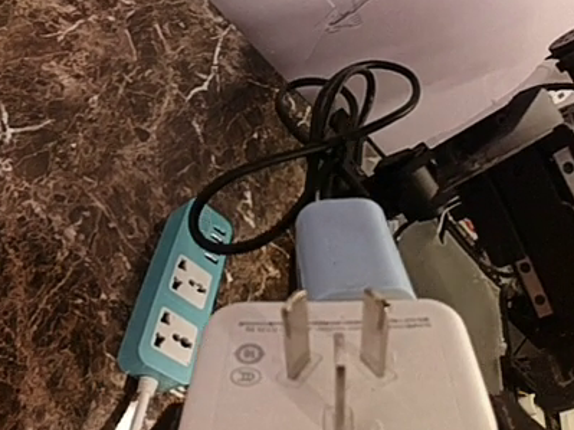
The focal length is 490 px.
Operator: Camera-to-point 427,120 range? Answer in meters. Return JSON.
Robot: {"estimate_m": 0.799}
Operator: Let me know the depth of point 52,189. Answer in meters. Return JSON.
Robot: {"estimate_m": 0.346}
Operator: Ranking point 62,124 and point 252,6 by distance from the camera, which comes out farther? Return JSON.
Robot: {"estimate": "point 252,6"}
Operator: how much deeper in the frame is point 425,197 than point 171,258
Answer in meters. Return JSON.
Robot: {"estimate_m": 0.200}
